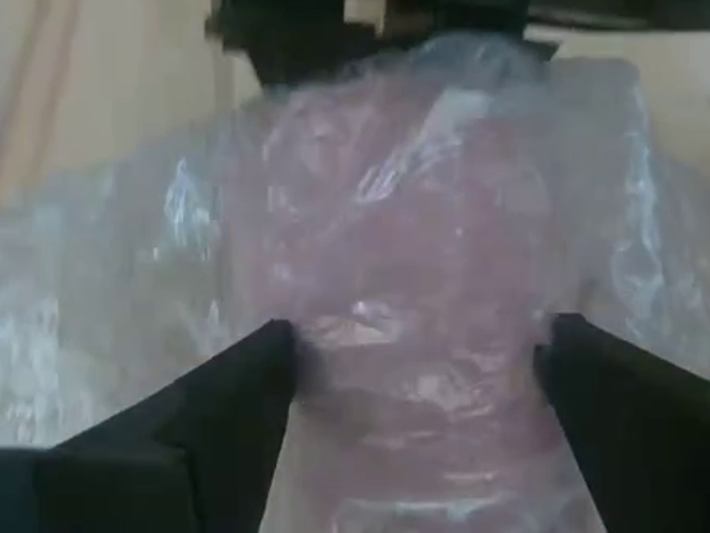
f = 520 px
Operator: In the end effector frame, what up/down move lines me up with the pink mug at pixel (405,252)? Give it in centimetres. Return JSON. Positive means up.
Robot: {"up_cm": 1.9}
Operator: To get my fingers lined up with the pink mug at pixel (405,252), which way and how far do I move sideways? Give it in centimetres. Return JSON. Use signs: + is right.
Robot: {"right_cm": -0.3}
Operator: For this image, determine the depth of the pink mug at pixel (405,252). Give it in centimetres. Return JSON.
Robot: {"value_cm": 10.3}
